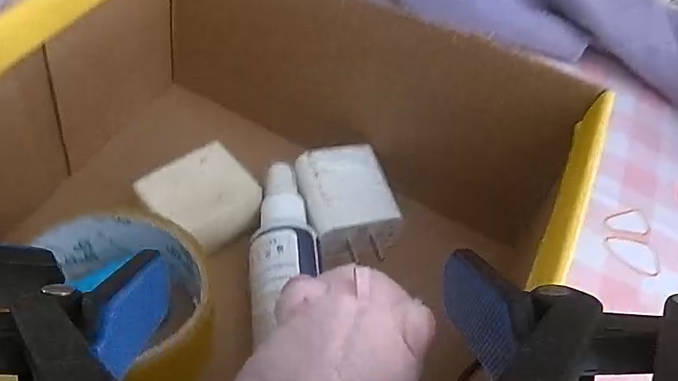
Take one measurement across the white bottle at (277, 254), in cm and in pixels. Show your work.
Actual span: about 3.1 cm
Edge pixels: (249, 254), (319, 254)
Apparent span = 319 - 249 = 70 px
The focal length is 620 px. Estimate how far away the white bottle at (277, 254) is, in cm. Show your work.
Distance = focal length * actual span / apparent span = 620 * 3.1 / 70 = 27.5 cm
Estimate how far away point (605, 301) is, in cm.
29.9
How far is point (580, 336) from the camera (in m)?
0.07
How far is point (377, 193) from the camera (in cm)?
30.2
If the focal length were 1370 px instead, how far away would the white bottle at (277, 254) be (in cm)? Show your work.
Distance = focal length * actual span / apparent span = 1370 * 3.1 / 70 = 60.7 cm
